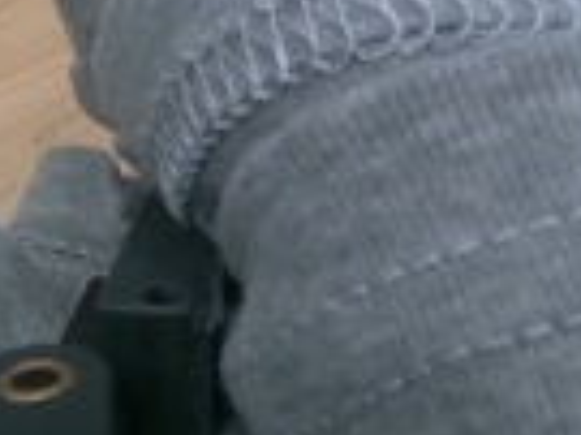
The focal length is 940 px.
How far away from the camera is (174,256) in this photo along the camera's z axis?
0.281ft

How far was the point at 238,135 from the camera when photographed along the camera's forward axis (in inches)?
2.97

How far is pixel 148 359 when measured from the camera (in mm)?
80

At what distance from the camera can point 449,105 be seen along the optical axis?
67 millimetres

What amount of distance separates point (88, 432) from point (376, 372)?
2.1 cm

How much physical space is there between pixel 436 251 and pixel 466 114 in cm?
1.0

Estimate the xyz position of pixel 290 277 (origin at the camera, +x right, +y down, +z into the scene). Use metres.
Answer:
(0.000, 0.005, 0.072)

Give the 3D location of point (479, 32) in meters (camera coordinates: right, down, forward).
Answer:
(0.014, -0.013, 0.067)

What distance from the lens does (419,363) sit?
6.6 centimetres

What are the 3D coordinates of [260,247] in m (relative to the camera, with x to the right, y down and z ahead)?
(-0.002, 0.002, 0.075)

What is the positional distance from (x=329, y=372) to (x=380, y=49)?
24mm

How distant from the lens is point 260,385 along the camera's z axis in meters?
0.072

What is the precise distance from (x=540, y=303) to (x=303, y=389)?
1.9 cm

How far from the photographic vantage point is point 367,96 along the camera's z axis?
0.225 ft

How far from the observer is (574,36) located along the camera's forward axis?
67 millimetres

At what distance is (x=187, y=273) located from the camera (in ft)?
0.274

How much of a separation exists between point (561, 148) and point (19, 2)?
180mm
